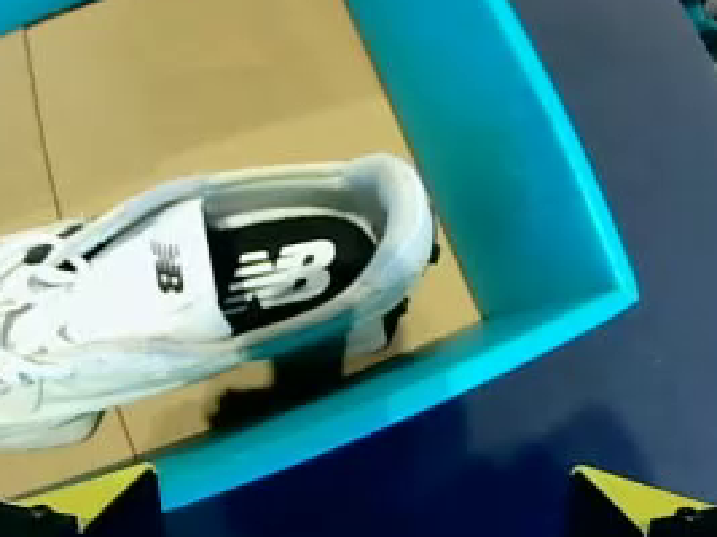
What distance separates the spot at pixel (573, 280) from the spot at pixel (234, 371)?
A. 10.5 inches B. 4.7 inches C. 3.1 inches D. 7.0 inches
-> D.
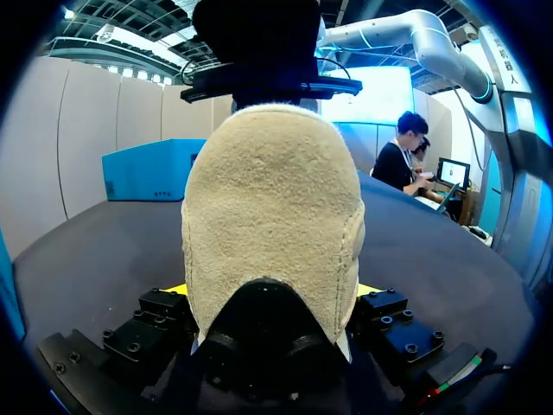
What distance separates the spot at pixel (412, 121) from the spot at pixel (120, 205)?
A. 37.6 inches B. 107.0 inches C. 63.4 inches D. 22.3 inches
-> C.
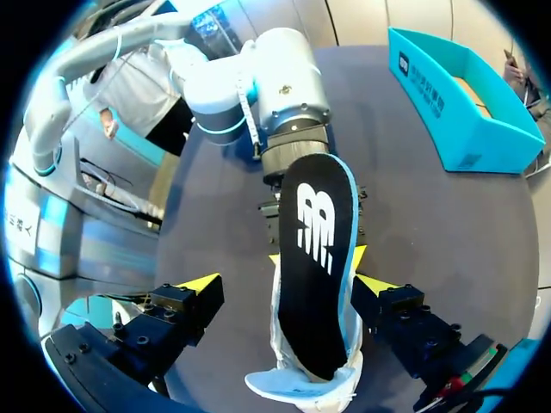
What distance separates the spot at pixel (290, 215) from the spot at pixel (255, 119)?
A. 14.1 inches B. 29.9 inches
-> A.
